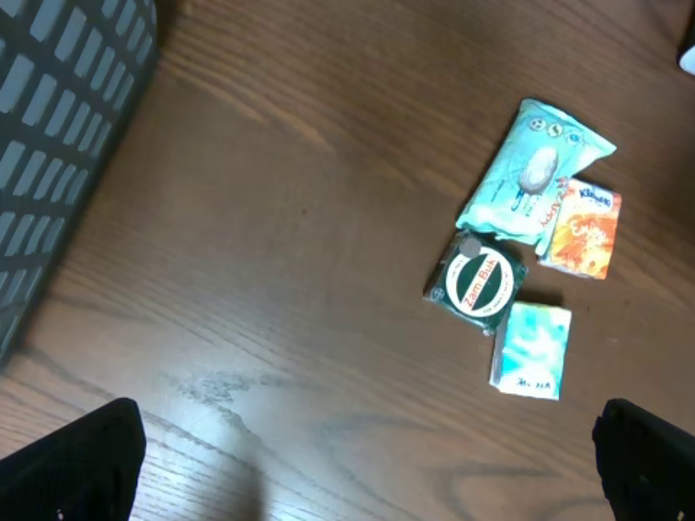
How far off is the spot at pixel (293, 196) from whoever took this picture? 38.9 cm
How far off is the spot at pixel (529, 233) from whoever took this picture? 37.4 cm
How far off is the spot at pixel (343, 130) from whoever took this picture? 39.3 cm
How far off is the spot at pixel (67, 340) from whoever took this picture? 37.5 cm
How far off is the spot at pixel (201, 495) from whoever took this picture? 38.0 cm
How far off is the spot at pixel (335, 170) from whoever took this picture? 39.2 cm
